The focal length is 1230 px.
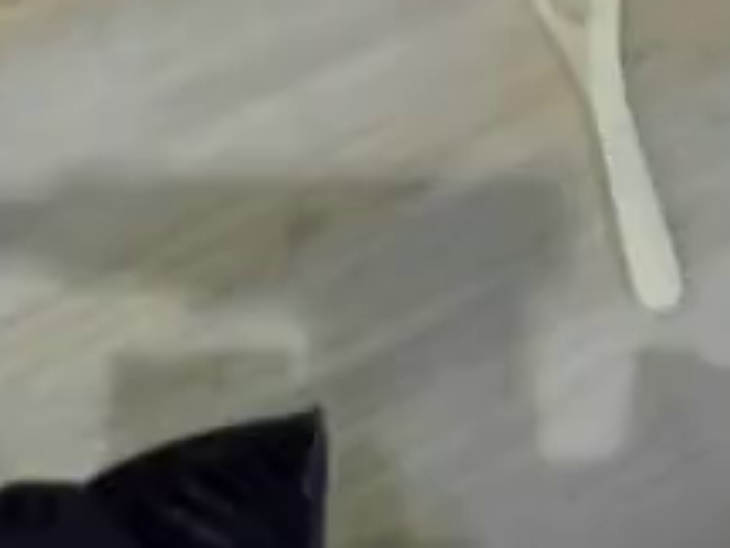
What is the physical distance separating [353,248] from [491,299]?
0.042 metres

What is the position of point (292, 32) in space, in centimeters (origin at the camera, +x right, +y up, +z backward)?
(-2.1, 6.7, -35.0)

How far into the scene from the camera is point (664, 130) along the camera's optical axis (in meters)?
0.358

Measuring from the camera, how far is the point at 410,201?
349 millimetres

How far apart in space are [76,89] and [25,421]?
0.092 meters

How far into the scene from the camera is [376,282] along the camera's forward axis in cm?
34.6

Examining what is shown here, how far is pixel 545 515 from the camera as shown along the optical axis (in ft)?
1.134

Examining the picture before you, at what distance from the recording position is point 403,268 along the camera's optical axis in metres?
0.347

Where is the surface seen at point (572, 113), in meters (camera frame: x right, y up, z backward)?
(0.059, 0.045, -0.356)

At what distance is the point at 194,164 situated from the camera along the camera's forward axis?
0.344 meters

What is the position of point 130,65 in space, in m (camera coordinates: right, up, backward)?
(-0.065, 0.057, -0.344)

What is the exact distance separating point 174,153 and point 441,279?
0.082m

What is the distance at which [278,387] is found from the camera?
1.119 feet

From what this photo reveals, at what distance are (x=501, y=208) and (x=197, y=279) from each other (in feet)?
0.289

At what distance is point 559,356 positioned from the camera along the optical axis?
13.77 inches

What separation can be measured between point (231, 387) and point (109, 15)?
0.108m

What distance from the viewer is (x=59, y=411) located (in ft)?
1.097
